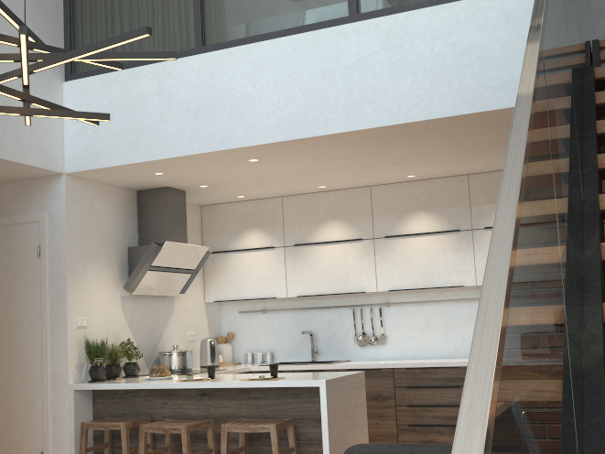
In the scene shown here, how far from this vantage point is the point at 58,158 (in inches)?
233

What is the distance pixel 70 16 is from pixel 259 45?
168cm

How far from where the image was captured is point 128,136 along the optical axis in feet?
19.0

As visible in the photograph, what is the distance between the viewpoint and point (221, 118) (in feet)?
18.1

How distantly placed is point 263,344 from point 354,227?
60.3 inches

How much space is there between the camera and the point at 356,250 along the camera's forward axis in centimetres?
726

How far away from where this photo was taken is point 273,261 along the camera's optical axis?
297 inches

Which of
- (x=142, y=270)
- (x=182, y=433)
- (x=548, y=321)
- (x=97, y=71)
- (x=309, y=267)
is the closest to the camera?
(x=548, y=321)

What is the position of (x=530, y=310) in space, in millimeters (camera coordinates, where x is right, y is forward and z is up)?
(295, 1068, -109)

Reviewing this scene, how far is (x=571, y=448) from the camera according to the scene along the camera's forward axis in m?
1.44

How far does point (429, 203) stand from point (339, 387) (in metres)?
2.32

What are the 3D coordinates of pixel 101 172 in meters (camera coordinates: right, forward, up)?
(-1.51, 6.02, 0.41)

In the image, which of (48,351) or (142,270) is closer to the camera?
(48,351)

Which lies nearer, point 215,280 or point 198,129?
point 198,129

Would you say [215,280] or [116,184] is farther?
[215,280]

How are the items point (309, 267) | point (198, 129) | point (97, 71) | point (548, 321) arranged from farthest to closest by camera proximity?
point (309, 267) → point (97, 71) → point (198, 129) → point (548, 321)

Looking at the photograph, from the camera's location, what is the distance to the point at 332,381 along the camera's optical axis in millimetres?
5185

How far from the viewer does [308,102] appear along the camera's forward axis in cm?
528

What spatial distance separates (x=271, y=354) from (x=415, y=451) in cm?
430

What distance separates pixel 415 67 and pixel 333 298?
10.2 ft

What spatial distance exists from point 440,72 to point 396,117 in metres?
0.37

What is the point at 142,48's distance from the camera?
19.3 feet

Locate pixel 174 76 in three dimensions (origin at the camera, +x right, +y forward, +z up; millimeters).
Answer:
(-903, 5691, 1060)
